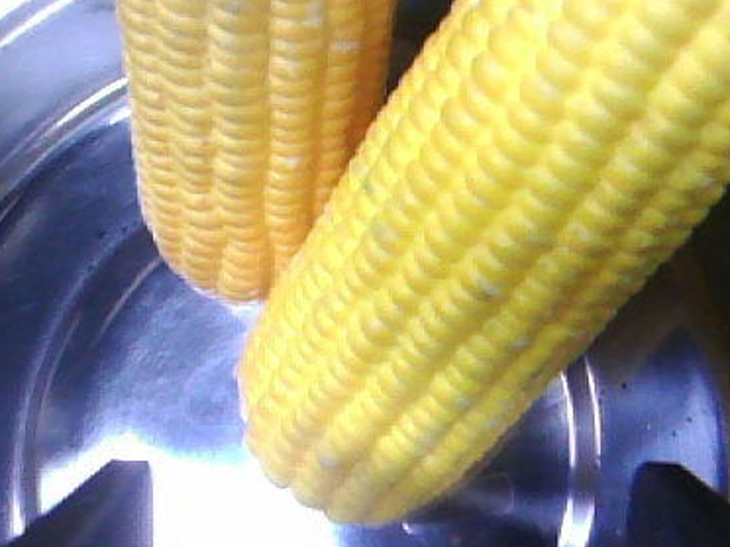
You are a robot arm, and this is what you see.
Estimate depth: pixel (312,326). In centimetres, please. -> 17.5
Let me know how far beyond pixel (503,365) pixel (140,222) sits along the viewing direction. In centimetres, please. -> 8.1
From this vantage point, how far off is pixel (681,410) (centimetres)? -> 19.7
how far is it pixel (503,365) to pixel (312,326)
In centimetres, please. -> 3.6
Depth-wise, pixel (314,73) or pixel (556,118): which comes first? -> pixel (556,118)
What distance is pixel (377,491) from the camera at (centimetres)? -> 18.3
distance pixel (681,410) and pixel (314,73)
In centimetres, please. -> 10.3
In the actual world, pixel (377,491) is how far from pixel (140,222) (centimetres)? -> 9.6
